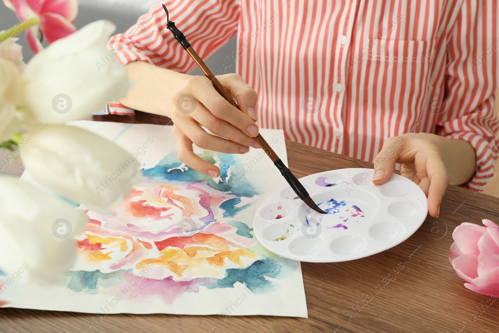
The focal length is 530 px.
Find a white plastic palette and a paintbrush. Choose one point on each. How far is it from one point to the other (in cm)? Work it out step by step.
White plastic palette: pixel (345, 217), depth: about 51.6 cm
Paintbrush: pixel (230, 100), depth: about 55.0 cm
Difference in the image plane: about 16.4 cm
Depth difference = 55.0 - 51.6 = 3.4 cm
Distance = sqrt(difference in the image plane^2 + depth difference^2) = sqrt(16.4^2 + 3.4^2) = 16.7 cm
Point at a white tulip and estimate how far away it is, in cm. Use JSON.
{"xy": [80, 165], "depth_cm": 26.4}
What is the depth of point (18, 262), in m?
0.269
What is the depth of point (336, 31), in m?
0.759
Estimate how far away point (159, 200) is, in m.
0.562
